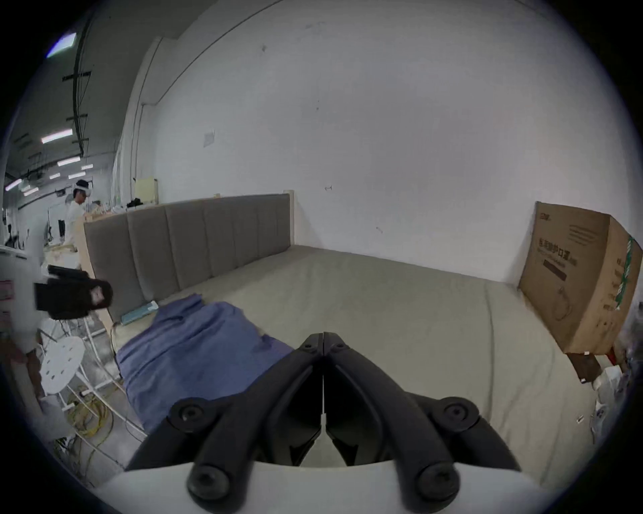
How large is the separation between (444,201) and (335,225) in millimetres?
654

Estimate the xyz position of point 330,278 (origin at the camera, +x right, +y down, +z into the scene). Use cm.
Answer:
(3.7, 8.9, 80.9)

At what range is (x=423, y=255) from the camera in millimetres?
963

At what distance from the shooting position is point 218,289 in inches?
26.30

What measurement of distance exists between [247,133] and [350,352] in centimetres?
170.1

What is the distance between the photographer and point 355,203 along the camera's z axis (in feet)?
3.497

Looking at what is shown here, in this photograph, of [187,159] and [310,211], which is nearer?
[310,211]

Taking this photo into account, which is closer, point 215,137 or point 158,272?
point 158,272

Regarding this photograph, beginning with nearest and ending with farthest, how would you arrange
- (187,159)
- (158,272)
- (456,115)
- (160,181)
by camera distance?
(158,272), (456,115), (187,159), (160,181)

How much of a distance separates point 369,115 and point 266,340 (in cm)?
117.3

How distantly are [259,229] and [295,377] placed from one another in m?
0.997

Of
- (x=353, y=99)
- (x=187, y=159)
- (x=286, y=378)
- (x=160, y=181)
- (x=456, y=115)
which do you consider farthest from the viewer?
(x=160, y=181)

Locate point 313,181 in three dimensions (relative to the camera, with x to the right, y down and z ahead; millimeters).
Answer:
(-48, -479, 1143)

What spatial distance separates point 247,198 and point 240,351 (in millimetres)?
732

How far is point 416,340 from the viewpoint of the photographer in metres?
0.441

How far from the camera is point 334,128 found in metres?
0.975

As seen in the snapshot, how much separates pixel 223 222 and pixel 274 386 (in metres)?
0.859

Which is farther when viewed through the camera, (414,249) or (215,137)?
(215,137)

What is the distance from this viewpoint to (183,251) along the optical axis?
2.046ft

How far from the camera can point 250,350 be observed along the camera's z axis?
15.85 inches

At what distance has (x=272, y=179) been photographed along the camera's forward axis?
1.278 metres

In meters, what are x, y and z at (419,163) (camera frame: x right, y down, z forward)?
(0.511, -0.491, 0.835)

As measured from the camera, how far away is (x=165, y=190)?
227.9 cm
